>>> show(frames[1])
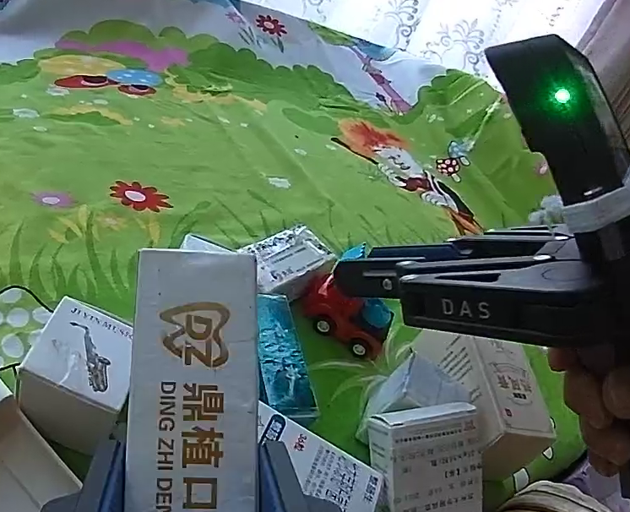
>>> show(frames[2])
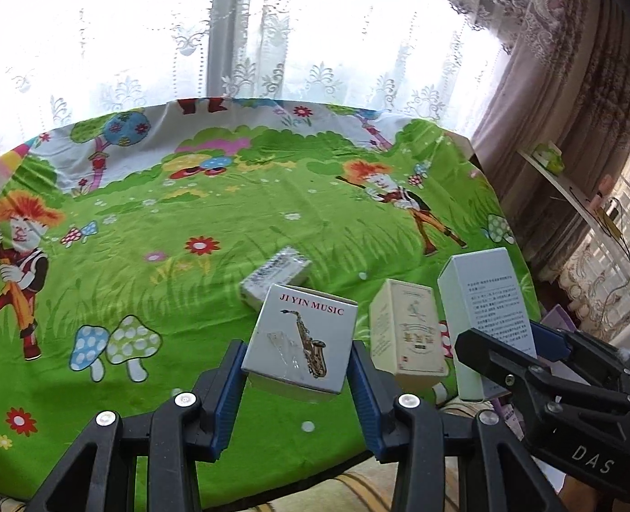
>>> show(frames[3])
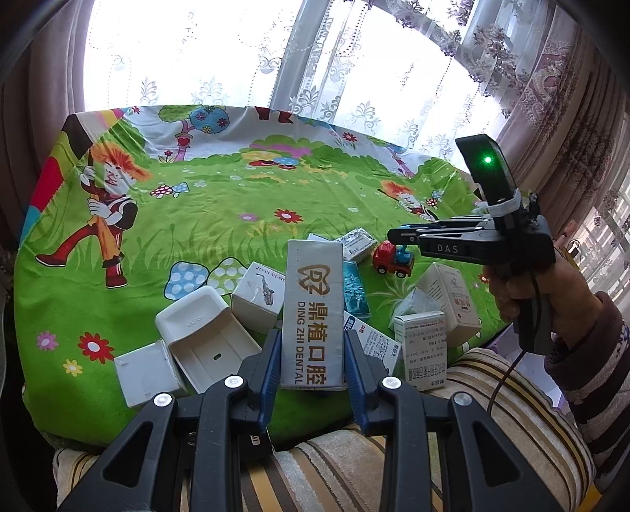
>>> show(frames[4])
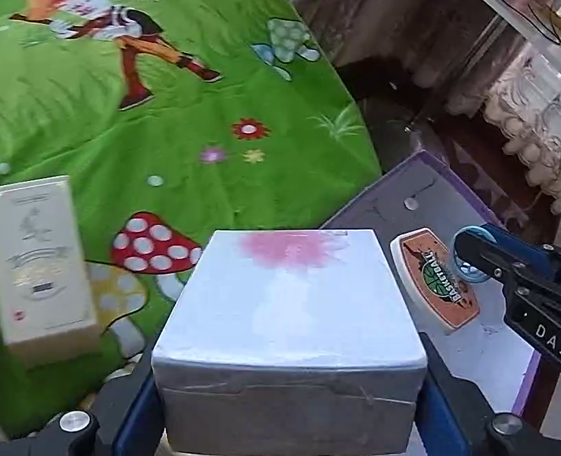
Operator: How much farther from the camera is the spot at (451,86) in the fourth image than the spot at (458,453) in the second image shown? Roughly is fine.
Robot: 119 cm
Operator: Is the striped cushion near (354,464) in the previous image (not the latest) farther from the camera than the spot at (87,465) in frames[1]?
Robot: No
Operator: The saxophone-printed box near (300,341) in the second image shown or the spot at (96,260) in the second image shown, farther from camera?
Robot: The spot at (96,260) in the second image shown
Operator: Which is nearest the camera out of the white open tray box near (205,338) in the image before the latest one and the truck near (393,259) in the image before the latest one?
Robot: The white open tray box
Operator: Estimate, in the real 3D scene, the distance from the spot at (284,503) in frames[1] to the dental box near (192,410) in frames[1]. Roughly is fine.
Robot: 3 cm
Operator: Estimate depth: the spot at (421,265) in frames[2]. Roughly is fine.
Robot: 36 cm
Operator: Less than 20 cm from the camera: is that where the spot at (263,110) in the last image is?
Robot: No
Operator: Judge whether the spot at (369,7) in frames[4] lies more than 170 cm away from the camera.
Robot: No
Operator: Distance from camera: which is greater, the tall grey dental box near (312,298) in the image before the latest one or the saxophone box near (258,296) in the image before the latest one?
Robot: The saxophone box
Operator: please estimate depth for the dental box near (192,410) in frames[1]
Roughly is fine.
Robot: 11 cm
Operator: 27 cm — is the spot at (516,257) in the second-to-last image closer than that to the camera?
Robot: Yes
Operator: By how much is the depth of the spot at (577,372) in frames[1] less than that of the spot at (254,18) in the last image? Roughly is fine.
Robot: 23 cm
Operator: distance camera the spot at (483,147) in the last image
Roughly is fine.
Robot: 170 cm
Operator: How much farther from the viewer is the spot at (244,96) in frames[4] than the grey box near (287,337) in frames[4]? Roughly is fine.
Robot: 30 cm
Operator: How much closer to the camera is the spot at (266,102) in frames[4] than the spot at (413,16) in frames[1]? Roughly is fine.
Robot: 45 cm
